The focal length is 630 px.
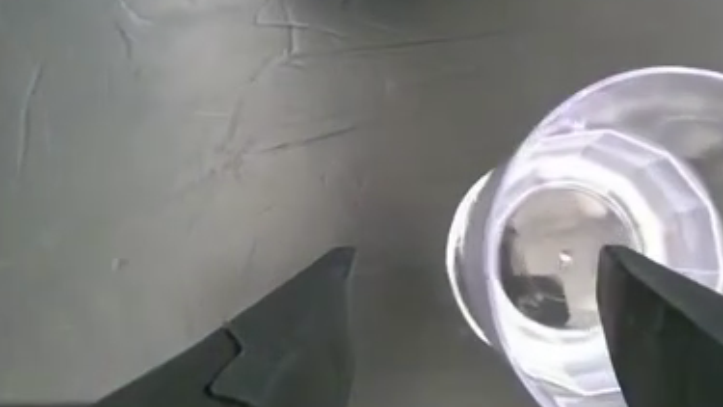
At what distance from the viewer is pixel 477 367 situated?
0.19 metres

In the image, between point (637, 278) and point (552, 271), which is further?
point (552, 271)

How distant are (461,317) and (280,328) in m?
0.13

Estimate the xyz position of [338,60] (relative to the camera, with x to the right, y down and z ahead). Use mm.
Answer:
(-7, -46, 199)

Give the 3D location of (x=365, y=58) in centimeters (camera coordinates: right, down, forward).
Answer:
(0.1, -4.7, 19.9)

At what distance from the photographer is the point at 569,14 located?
0.659 ft

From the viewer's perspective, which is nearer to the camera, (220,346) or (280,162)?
(220,346)

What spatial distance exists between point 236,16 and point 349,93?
0.04 metres

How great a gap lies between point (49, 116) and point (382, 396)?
5.19 inches

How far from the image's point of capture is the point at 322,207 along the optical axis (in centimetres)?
19.6

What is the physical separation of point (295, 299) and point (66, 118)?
145 millimetres

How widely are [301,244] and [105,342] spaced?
0.06 meters

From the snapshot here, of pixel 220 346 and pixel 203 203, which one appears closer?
pixel 220 346

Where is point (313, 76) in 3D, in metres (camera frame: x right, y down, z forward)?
(-0.015, -0.040, 0.199)

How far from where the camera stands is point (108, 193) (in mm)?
196

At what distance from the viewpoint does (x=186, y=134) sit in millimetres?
197

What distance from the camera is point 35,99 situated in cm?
19.8

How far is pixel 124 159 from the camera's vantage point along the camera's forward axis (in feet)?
0.65

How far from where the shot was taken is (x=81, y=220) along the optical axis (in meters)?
0.20

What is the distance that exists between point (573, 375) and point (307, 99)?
4.52 inches

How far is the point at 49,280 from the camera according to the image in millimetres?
194
